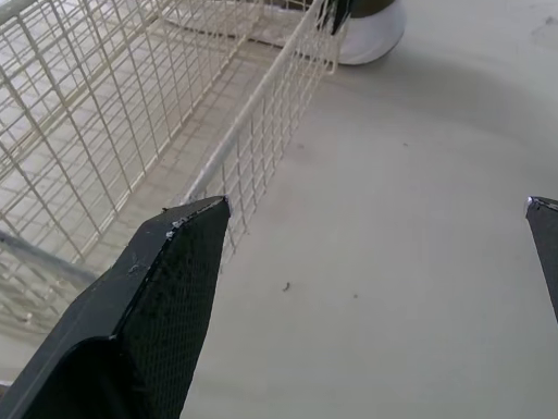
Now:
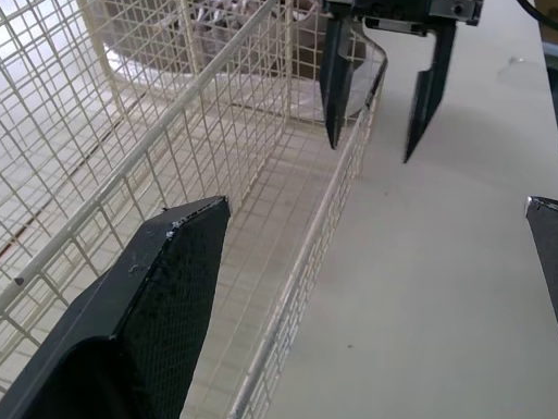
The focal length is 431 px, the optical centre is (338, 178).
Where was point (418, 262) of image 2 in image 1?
[435, 214]
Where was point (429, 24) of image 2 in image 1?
moved
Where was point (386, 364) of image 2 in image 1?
[394, 313]
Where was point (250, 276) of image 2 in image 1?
[255, 211]
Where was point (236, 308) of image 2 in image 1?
[238, 242]
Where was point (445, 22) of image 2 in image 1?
moved
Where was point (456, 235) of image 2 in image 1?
[477, 190]
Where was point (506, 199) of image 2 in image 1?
[533, 159]
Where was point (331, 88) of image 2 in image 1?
moved
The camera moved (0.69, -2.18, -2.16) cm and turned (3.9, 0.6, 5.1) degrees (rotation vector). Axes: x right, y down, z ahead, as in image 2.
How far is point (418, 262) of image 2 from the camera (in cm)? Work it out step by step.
Same point in image 1: (435, 214)
Lens distortion: small
Corrected for the turn = (435, 214) rotated by (-3.9, -0.6, -5.1) degrees = (435, 235)
Parallax in y = 235 - 262 = -27 px
Pixels from centre = 235 - 178 = 57 px
Depth = (focal length * move down - pixels from centre * move ahead) / parallax = (431 * (-2.18) - 57 * (-2.16)) / (-27) = (-939.58 - (-123.12)) / (-27) = -816.46 / (-27) = 30.2 cm
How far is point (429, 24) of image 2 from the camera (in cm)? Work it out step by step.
Same point in image 1: it moved, so can't triangulate
Estimated depth ≈ 21.2 cm
